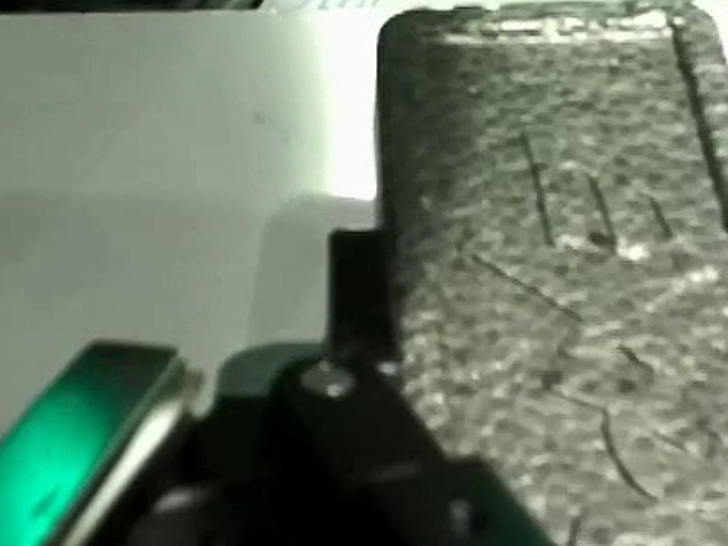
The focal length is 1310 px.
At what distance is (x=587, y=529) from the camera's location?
0.14 m

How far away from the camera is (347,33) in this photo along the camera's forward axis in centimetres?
26.6

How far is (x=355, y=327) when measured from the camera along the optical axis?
0.14m

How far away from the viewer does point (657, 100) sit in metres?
0.17

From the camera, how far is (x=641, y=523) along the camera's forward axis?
5.47 inches

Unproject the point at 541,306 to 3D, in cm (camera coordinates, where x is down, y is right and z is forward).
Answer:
(0.4, 2.1, 15.4)

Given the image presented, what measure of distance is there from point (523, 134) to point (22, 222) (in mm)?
127

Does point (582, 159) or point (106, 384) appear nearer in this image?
point (106, 384)

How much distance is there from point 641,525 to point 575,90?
62 millimetres

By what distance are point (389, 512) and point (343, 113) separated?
0.18m

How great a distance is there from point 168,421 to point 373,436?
1.8 centimetres

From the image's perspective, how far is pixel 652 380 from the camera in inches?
5.82

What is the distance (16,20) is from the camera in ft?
0.86

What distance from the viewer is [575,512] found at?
14.0cm

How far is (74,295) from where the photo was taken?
0.856 ft

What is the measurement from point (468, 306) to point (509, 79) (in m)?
0.04

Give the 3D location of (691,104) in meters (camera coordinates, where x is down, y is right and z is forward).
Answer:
(-0.023, 0.044, 0.173)

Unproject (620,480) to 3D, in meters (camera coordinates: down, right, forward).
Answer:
(0.022, 0.027, 0.141)

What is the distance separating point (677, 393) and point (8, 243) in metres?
0.16
